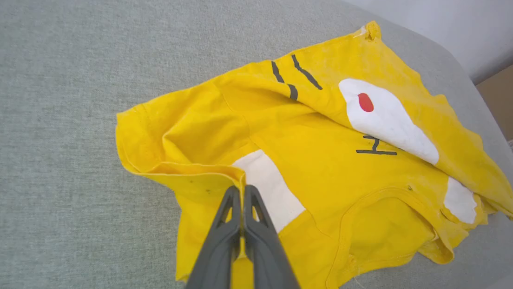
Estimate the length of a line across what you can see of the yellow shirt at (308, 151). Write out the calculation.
True span ≈ 20.6 cm
Opposite edges: (275, 59), (353, 277)
Apparent span = √((353 - 275)² + (277 - 59)²) = 232 px
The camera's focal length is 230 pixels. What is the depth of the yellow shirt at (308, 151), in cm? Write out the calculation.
Distance = focal length · true span / apparent span = 230 · 20.6 / 232 = 20.4 cm
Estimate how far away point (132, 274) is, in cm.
13.7
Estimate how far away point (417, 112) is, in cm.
25.9
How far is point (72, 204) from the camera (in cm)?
13.4
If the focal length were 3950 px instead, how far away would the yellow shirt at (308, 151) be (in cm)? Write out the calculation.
Distance = focal length · true span / apparent span = 3950 · 20.6 / 232 = 350.7 cm
